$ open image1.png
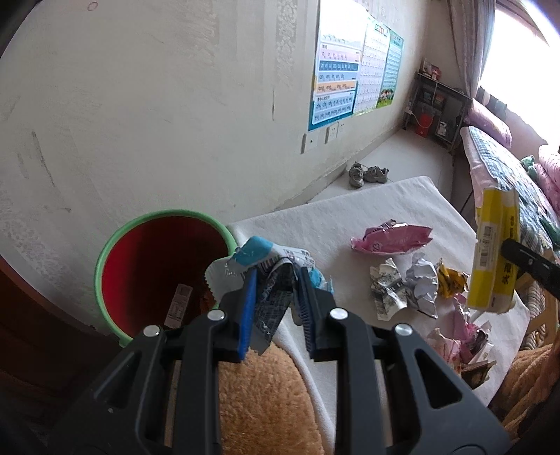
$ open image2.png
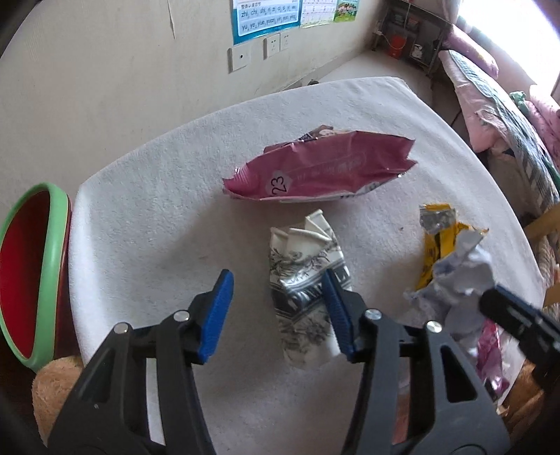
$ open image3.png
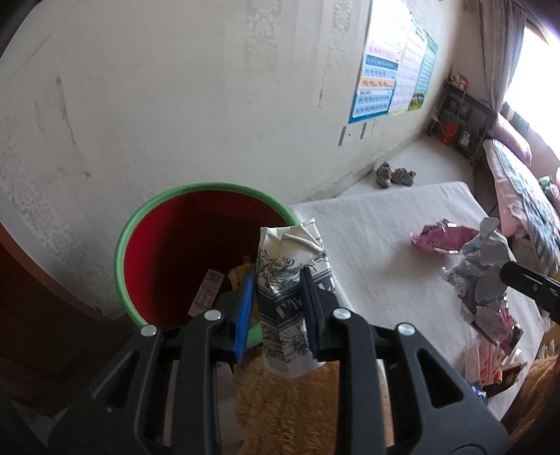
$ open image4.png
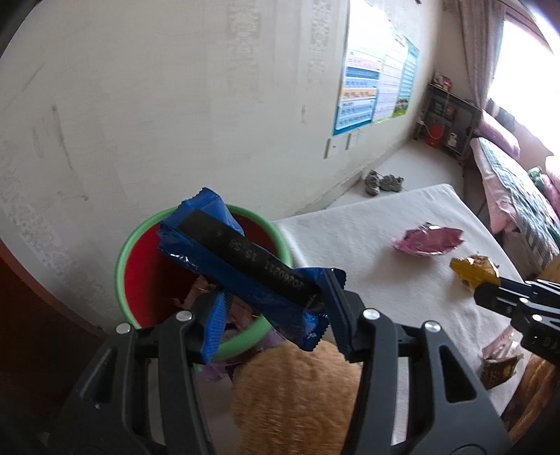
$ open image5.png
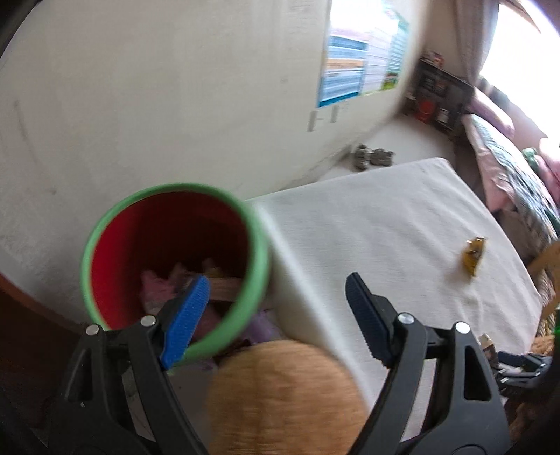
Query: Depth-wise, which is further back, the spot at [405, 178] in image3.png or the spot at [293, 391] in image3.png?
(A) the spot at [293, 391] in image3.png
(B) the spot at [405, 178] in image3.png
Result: B
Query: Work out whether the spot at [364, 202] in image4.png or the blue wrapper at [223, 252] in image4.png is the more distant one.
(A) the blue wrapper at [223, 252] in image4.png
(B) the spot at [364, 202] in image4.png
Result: B
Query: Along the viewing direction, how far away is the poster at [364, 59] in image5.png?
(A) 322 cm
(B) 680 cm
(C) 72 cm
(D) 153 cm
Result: C
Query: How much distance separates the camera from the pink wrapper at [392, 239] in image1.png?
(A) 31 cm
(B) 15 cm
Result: A
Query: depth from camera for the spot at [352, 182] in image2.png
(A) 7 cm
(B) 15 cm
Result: B
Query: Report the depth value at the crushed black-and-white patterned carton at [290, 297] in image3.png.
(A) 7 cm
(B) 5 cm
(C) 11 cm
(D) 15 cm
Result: C
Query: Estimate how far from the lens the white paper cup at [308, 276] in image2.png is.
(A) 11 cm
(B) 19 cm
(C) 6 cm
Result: A
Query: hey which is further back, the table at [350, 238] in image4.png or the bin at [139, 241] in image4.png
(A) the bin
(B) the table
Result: B
